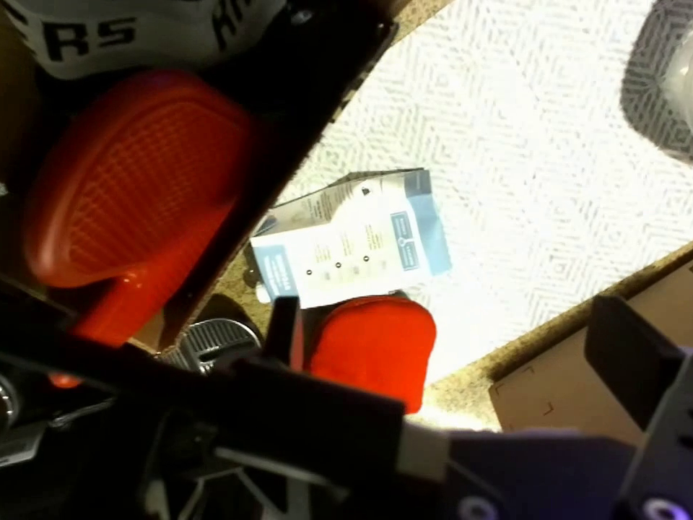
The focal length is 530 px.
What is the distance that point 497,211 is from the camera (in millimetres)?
576

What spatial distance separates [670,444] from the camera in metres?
0.085

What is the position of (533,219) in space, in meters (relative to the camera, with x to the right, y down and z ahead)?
(0.205, -0.044, 0.579)

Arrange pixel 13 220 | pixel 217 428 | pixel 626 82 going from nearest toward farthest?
pixel 217 428, pixel 13 220, pixel 626 82

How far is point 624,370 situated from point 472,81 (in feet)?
1.432

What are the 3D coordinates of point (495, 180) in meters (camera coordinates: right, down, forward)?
(0.158, -0.084, 0.562)

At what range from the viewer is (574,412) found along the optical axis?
1.803 ft

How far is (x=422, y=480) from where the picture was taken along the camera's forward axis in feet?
0.244

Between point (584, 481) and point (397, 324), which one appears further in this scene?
point (397, 324)

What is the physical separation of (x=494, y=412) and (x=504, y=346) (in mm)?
102

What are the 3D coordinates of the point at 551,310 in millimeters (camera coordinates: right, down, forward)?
(241, 60, 624)

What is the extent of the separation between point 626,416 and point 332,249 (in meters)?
0.326

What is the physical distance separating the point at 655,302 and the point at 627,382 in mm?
515

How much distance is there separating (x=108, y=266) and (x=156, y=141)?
0.063m

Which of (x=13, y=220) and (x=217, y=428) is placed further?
(x=13, y=220)

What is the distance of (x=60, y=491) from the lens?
0.456 meters

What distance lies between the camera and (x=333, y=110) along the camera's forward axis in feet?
0.950

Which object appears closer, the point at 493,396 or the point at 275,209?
the point at 275,209

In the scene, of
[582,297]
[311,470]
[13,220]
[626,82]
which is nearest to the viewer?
[311,470]

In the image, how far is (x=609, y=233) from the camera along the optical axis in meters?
0.585

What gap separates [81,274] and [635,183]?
1.785ft

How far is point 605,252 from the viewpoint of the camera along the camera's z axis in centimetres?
59.4

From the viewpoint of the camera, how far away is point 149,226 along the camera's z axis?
0.248m
